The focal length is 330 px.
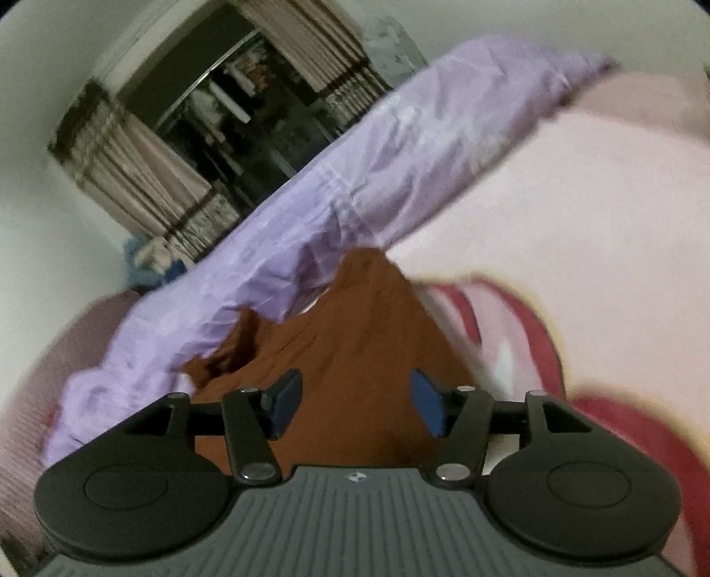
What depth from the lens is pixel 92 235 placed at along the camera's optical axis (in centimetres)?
217.1

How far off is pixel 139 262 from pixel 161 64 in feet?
5.840

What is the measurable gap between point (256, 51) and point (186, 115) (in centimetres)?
87.1

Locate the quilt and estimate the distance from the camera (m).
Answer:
[377,178], 0.481 m

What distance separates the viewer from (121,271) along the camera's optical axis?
2293 millimetres

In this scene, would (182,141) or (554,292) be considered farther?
(182,141)

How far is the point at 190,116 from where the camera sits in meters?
2.425

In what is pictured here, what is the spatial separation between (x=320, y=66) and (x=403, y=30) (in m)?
0.645

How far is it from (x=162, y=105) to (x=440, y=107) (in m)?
2.889

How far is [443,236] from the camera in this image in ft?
1.223

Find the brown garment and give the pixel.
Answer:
(355, 346)

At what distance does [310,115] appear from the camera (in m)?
2.873

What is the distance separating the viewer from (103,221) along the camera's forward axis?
89.70 inches

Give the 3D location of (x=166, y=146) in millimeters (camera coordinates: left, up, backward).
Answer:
(1456, 1149, -2005)

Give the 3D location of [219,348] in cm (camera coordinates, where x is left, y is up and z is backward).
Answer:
(21.1, -7.7, -46.8)

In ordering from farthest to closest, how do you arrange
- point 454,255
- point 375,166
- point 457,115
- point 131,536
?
point 375,166 > point 457,115 > point 454,255 > point 131,536

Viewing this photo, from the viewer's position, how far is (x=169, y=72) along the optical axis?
2.023 m

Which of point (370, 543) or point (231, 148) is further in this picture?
point (231, 148)

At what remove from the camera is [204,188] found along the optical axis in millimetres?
2166
